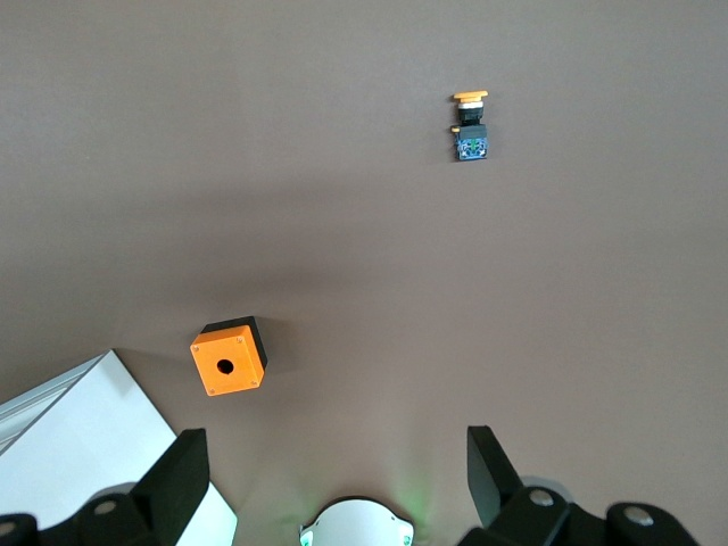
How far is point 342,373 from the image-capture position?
25.32 inches

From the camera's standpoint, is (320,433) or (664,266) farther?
(320,433)

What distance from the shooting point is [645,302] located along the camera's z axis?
611 millimetres

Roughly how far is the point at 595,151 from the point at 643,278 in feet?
0.631

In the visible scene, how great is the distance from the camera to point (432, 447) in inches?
27.10

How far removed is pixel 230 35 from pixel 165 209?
225mm

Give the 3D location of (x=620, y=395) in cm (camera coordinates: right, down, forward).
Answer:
(38.4, 18.3, 66.1)

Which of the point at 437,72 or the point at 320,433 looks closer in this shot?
the point at 437,72

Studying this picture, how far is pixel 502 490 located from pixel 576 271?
21.51 inches

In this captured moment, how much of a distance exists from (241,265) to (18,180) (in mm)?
293

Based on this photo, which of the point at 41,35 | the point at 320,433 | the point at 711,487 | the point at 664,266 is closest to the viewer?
the point at 41,35

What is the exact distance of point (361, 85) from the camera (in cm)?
51.7

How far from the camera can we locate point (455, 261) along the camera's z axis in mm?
589

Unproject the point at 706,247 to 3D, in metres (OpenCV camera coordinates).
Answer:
(0.458, -0.037, 0.587)

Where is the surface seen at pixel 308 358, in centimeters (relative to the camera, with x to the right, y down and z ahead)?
(-8.3, 12.1, 63.5)

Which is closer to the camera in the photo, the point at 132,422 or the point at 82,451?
the point at 82,451

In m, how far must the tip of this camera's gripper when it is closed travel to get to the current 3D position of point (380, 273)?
0.435

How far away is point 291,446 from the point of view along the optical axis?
26.97 inches

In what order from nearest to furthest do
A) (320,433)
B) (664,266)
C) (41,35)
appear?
(41,35) < (664,266) < (320,433)

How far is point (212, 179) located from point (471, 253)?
1.138 feet

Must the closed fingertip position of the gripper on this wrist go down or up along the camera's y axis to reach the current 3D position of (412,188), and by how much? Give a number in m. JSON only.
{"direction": "up", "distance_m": 0.169}

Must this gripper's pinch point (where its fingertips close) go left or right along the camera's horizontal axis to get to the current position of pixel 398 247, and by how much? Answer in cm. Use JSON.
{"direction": "right", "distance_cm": 5.3}

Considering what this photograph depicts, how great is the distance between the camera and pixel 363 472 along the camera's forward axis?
70.3cm

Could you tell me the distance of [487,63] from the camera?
510 millimetres

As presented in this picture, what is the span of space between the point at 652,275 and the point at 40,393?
2.784 feet

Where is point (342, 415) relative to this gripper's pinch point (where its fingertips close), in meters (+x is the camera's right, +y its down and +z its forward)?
(-0.025, 0.154, 0.503)

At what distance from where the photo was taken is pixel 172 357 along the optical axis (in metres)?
0.632
